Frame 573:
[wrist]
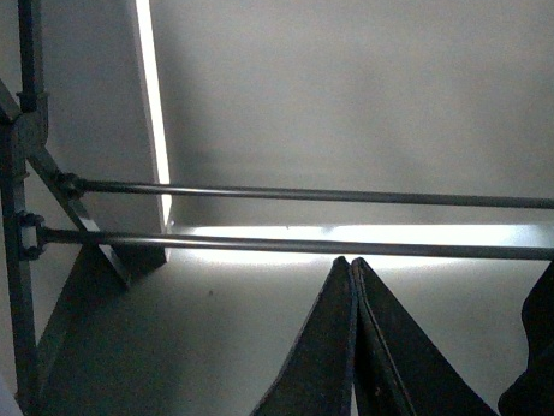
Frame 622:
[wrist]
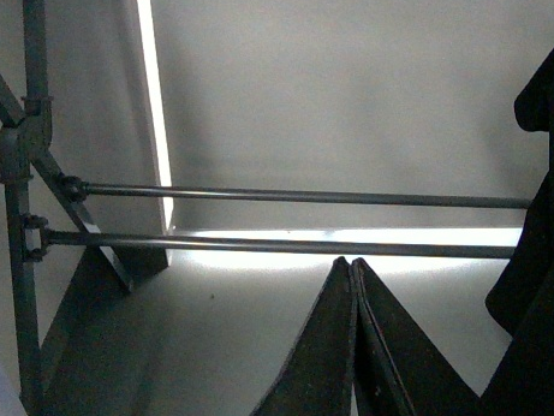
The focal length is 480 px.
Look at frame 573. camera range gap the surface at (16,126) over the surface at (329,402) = 78.6cm
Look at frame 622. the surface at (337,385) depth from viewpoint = 6.8cm
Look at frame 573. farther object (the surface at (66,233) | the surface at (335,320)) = the surface at (66,233)
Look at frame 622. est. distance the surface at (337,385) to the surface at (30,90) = 103.3cm
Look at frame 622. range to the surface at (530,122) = 76.0cm
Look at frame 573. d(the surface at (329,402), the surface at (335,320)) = 1.7cm
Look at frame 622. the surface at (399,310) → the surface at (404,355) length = 1.1cm
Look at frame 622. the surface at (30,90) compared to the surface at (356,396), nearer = the surface at (356,396)
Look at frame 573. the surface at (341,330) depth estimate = 7.6cm
